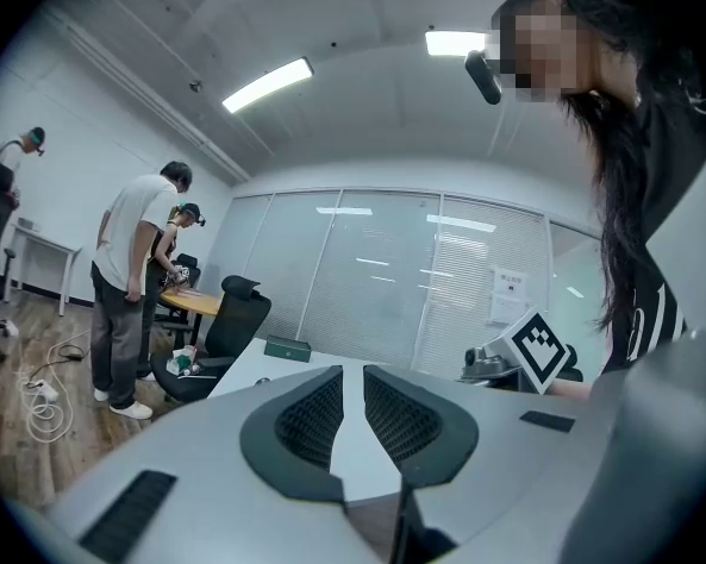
1. Using depth, how far is pixel 447,308 from pixel 478,353? (Unit: m) Return JSON.
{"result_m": 1.28}
2. How far away does pixel 467,242 sit from the point where this was shot? (Unit: m) Return JSON.
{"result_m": 1.38}
3. Need to know the nearer one: pixel 472,254 or pixel 438,138. Return JSON.
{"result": "pixel 472,254"}
4. How far away does pixel 478,353 sit from the point where this was shot? (Unit: m) Return JSON.
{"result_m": 0.19}
5. Is pixel 202,239 or pixel 447,308 the nearer one? Return JSON.
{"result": "pixel 447,308"}
